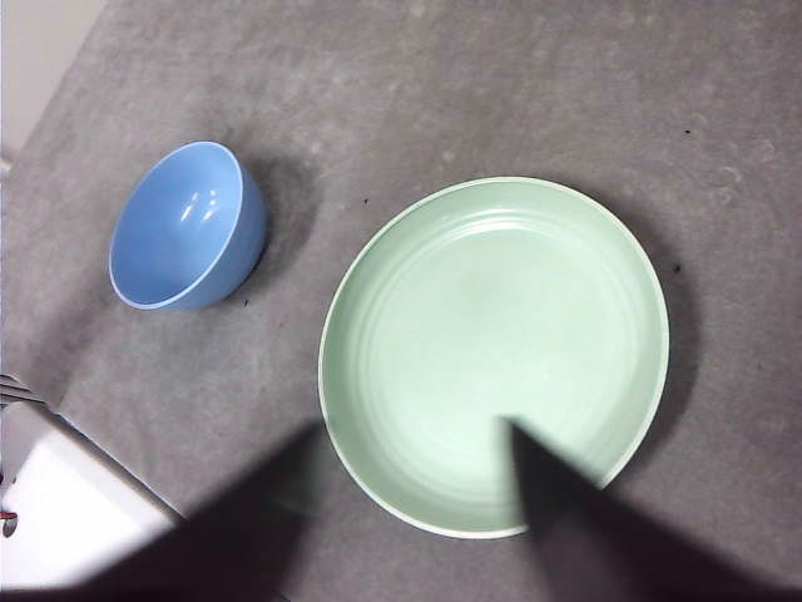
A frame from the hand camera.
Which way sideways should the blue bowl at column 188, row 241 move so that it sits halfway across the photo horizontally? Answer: right
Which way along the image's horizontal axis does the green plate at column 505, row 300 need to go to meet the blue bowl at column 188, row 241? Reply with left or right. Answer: left
